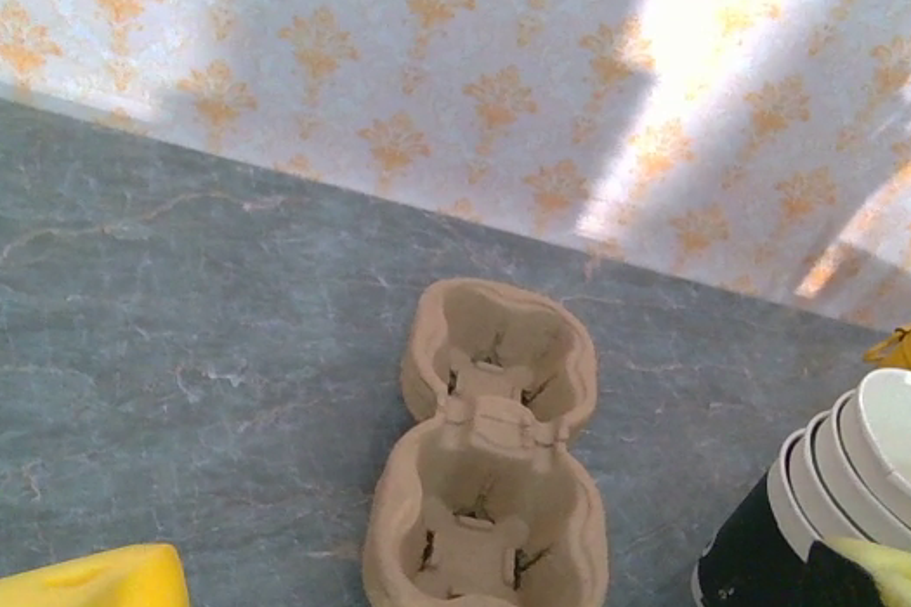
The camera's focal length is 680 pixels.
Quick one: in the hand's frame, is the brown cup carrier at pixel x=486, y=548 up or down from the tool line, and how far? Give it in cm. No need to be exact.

17 cm down

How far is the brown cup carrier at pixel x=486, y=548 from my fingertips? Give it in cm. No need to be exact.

25 cm

